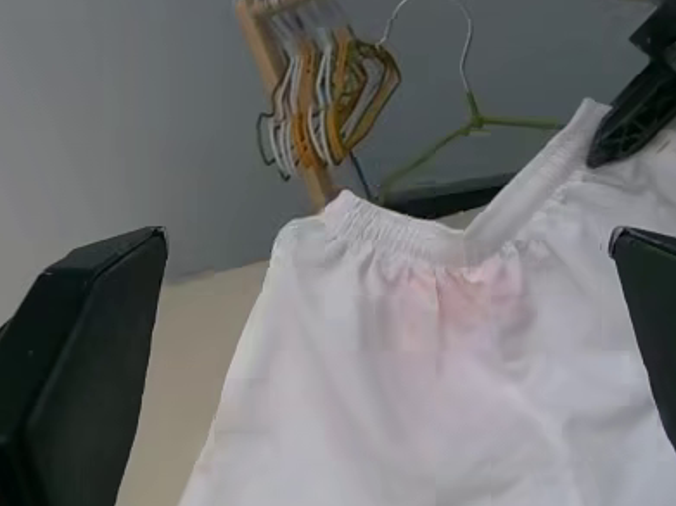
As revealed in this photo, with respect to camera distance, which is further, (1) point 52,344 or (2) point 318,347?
(2) point 318,347

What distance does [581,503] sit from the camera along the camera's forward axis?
0.316 m

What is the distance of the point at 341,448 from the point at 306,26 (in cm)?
58.0

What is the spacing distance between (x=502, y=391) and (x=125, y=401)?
0.294m

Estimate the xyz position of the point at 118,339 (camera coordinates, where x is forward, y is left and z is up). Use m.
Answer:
(0.082, 0.026, -0.010)

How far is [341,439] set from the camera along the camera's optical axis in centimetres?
32.9

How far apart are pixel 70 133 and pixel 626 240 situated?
0.846 metres

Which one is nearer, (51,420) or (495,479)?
(51,420)

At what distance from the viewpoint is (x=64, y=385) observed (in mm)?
67

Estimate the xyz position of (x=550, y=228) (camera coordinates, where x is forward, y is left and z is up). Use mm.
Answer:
(392, -122, 14)

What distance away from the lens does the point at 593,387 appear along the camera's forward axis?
34.2cm

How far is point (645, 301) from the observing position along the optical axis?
102 mm

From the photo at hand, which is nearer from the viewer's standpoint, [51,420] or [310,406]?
[51,420]

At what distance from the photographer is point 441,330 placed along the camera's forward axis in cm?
36.8

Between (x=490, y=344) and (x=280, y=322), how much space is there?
0.366 feet

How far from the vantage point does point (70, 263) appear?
0.269 ft

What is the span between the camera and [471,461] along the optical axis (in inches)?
12.95

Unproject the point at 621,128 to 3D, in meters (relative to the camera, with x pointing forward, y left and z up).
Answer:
(0.385, -0.161, 0.071)

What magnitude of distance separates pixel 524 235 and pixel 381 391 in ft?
0.423

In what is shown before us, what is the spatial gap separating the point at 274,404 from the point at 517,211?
0.177 m

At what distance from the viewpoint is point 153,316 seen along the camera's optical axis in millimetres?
99
